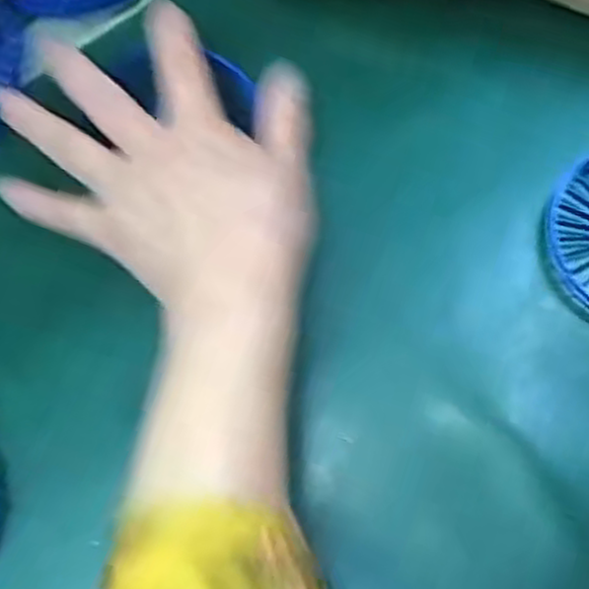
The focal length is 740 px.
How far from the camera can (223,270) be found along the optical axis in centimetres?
30.3

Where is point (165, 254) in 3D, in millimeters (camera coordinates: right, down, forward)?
(-50, -17, 319)

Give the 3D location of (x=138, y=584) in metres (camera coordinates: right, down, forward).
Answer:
(-0.046, 0.091, 0.249)

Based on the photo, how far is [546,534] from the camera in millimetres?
303

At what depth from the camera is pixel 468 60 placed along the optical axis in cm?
36.3

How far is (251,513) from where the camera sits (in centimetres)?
26.6

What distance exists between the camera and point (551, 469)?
31.4 centimetres

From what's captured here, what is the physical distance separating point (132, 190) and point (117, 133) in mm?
32

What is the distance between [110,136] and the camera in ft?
1.157

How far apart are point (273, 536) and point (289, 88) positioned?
206mm

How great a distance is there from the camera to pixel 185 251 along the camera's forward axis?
315 millimetres

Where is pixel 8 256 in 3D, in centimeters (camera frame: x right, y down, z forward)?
(-12.6, -1.8, 37.4)

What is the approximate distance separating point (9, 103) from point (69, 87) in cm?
2.7

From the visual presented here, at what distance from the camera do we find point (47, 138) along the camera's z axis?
1.178 feet

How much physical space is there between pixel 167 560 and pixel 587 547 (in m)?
0.168

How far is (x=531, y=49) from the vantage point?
0.361m
